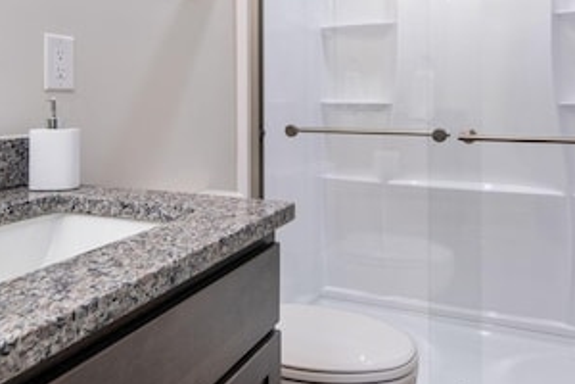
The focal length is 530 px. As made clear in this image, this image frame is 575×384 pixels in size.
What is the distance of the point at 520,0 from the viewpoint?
6.75ft

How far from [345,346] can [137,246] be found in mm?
806

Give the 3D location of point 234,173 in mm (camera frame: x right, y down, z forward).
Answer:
(-195, -76, 1978)

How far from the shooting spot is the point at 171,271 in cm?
61

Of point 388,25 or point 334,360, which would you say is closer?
point 334,360

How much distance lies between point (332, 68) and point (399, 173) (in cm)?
54

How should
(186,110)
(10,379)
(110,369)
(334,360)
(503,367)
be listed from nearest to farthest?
(10,379) → (110,369) → (334,360) → (186,110) → (503,367)

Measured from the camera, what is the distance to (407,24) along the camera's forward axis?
6.97 ft

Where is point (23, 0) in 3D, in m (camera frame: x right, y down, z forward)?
(-0.55, -0.40, 1.07)

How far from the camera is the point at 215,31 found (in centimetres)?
177

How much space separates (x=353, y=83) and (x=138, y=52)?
1.08 m

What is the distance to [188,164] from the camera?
66.0 inches

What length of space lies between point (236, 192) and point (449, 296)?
0.95 metres

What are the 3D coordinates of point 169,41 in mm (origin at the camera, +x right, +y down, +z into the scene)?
(-349, -448, 1533)

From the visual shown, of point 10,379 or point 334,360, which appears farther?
point 334,360

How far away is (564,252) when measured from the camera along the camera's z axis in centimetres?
216

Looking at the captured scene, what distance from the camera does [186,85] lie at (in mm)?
1639

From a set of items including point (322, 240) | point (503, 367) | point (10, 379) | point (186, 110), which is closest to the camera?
point (10, 379)

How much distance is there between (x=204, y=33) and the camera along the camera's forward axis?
67.1 inches

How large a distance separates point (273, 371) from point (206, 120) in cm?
104

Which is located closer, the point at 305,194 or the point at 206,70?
the point at 206,70

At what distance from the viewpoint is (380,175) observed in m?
2.28

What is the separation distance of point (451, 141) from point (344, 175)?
510 millimetres
